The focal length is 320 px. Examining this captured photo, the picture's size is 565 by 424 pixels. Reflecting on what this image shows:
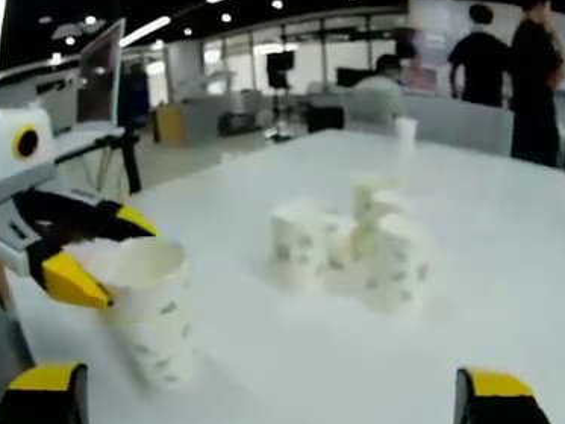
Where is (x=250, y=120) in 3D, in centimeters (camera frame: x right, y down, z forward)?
(-63.1, -186.8, 634.5)

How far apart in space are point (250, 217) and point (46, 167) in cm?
34.0

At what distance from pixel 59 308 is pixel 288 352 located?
273mm

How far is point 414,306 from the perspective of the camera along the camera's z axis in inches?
11.62

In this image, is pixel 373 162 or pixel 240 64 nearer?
pixel 373 162

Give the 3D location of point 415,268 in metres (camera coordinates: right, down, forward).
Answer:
(0.132, 0.055, 0.295)

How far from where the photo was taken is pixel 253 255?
0.41m

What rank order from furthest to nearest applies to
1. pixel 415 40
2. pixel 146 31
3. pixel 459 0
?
1. pixel 146 31
2. pixel 459 0
3. pixel 415 40

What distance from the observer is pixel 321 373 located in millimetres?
230

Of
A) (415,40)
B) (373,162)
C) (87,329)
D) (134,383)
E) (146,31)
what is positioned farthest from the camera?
(146,31)

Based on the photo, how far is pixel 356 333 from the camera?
269mm

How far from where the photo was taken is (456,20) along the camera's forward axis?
4.00m

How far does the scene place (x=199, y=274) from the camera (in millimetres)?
370

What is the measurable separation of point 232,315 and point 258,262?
0.10 m

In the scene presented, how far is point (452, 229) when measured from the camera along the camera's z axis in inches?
17.72

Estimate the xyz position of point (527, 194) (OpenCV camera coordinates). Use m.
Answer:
(0.571, -0.048, 0.588)

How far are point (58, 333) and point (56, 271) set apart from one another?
0.524 feet

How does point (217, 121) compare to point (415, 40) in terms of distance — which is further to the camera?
point (217, 121)

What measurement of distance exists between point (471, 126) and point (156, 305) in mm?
1224

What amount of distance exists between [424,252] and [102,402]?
0.32 m

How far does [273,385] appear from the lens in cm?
22.0

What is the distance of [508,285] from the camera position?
308 millimetres
